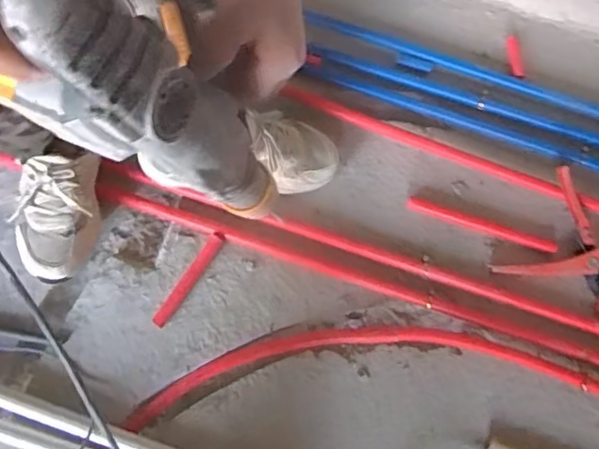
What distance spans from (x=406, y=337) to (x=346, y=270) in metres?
0.132

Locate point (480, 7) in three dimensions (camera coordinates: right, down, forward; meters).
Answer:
(0.328, -0.394, 1.019)

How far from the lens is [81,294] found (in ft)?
2.875

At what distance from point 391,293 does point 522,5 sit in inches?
22.27

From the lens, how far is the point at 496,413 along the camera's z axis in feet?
2.671

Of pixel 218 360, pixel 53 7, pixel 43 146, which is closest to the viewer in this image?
pixel 53 7

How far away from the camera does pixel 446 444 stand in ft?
2.597

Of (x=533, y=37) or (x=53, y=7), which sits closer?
(x=53, y=7)

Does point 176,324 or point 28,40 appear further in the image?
point 176,324

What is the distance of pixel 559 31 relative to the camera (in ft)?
3.281

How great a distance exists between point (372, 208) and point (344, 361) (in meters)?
0.241

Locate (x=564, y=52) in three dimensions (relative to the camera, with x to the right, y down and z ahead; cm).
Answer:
(48.9, -31.8, 103.0)

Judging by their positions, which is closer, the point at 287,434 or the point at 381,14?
the point at 287,434

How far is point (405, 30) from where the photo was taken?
3.377ft

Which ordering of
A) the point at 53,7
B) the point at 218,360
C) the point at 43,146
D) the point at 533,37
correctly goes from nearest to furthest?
the point at 53,7, the point at 43,146, the point at 218,360, the point at 533,37

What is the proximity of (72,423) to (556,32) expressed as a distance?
3.306ft

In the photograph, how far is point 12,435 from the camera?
822 millimetres

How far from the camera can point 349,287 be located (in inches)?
34.58

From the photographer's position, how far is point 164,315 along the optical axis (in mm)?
850

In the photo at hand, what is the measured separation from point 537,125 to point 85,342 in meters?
0.793

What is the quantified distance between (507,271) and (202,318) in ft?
1.545

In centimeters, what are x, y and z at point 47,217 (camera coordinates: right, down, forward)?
(-35.3, -1.0, 81.9)

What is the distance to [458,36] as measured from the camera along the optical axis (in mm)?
1018
